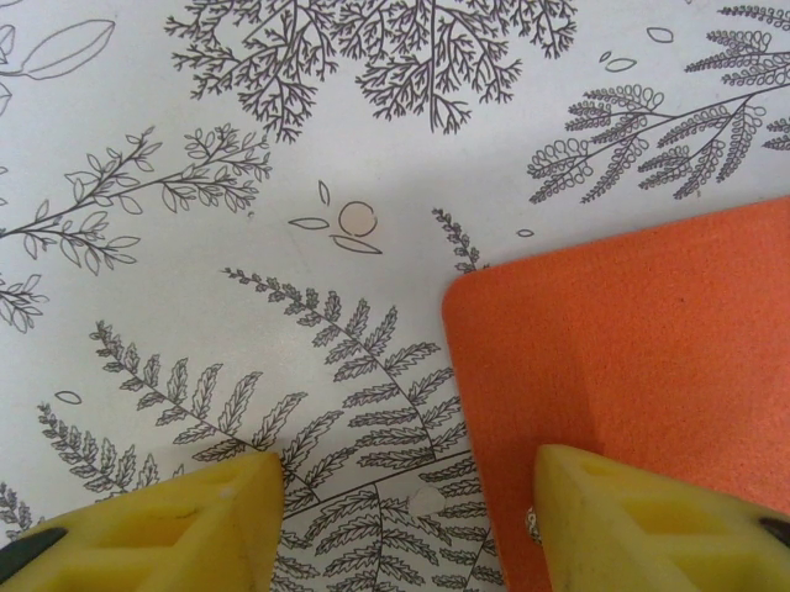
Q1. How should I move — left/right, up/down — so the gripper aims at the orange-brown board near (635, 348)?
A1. Move 4.4 centimeters to the right and 2.2 centimeters up to align with the orange-brown board.

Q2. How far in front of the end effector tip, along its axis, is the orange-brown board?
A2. Still 1.1 centimeters.

